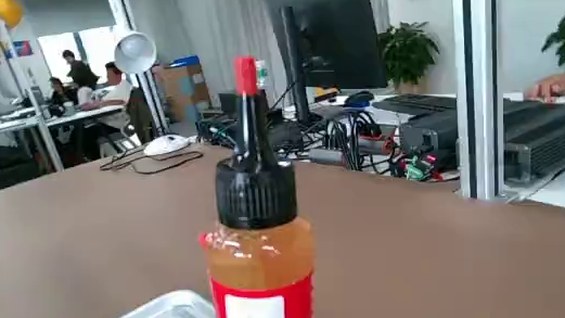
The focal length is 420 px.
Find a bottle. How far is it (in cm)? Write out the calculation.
Pixel: (259, 250)
Opposite edges: (208, 269), (312, 254)
Span in pixels = sqrt((312 - 208)^2 + (269 - 254)^2) = 105 px
Actual span: about 2.9 cm
Depth = focal length * actual span / span in pixels = 420 * 2.9 / 105 = 11.6 cm
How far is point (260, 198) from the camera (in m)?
0.10
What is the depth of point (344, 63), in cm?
111.8
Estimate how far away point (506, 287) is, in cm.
37.1
